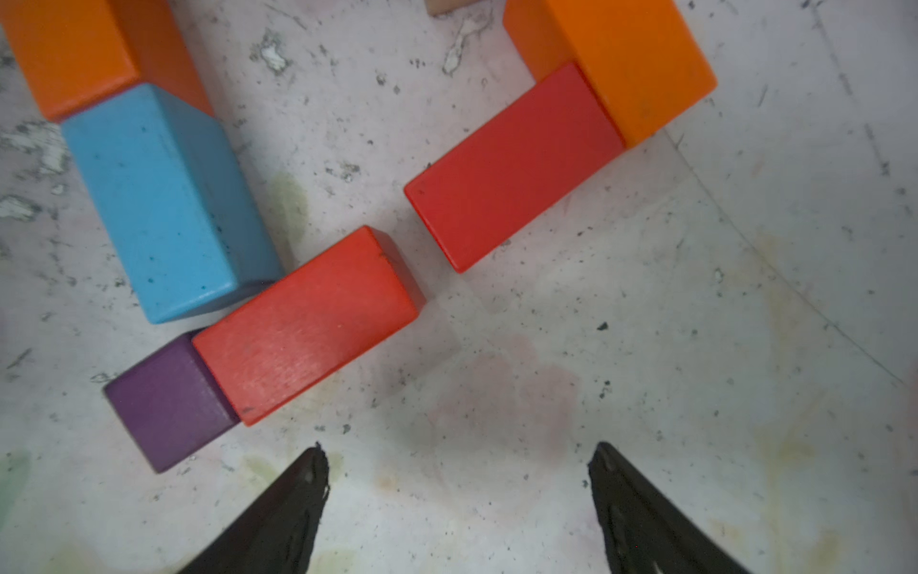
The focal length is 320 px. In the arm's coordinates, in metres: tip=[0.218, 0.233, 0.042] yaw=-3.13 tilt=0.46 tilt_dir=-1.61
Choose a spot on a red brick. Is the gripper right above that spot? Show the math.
Red brick: at (310, 323)
Where the gripper would land: (454, 423)
Gap right in the image ≈ -0.043 m
Gap up in the image ≈ 0.039 m
Image right, in the arm's axes = (cos(yaw), sin(yaw)) = (cos(-3.13), sin(-3.13)) = (-1.000, -0.012)
Image up, in the arm's axes = (-sin(yaw), cos(yaw)) = (0.012, -1.000)
Move = gap right × image right + gap up × image up = -0.043 × (-1.000, -0.012) + 0.039 × (0.012, -1.000) = (0.043, -0.038) m
Target = tip + move = (0.218, 0.233) + (0.043, -0.038) = (0.261, 0.195) m
Distance to move = √(0.043² + (-0.038)²) = 0.057 m
Lined up (within 0.02 m)? 0.057 ≥ 0.02, so no
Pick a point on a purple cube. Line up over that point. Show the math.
Purple cube: at (170, 399)
Where the gripper would land: (454, 423)
Gap right in the image ≈ -0.085 m
Gap up in the image ≈ 0.018 m
Image right, in the arm's axes = (cos(yaw), sin(yaw)) = (cos(-3.13), sin(-3.13)) = (-1.000, -0.012)
Image up, in the arm's axes = (-sin(yaw), cos(yaw)) = (0.012, -1.000)
Move = gap right × image right + gap up × image up = -0.085 × (-1.000, -0.012) + 0.018 × (0.012, -1.000) = (0.085, -0.017) m
Target = tip + move = (0.218, 0.233) + (0.085, -0.017) = (0.303, 0.216) m
Distance to move = √(0.085² + (-0.017)²) = 0.087 m
Lined up to begin with (within 0.02 m)? 0.087 ≥ 0.02, so no
